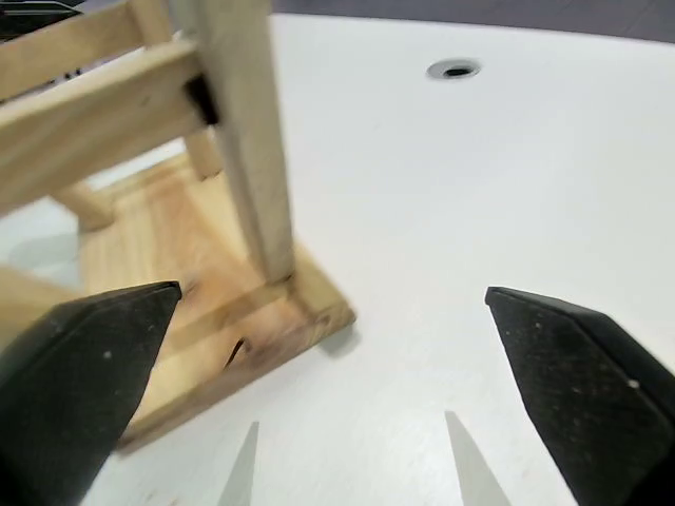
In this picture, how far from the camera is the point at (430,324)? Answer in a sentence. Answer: Relative to the camera, the point at (430,324) sits at a depth of 6.8 in.
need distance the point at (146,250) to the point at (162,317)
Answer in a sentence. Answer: The 3D distance between the point at (146,250) and the point at (162,317) comes to 6.2 in.
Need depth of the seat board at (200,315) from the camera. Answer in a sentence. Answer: The distance from the camera to the seat board at (200,315) is 6.9 in.
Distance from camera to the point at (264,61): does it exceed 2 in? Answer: yes
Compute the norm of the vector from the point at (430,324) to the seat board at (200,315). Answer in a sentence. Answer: The vector from the point at (430,324) to the seat board at (200,315) has a length of 4.9 in.
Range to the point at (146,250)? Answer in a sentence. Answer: Judging by eye, the point at (146,250) is 8.7 in from the camera.
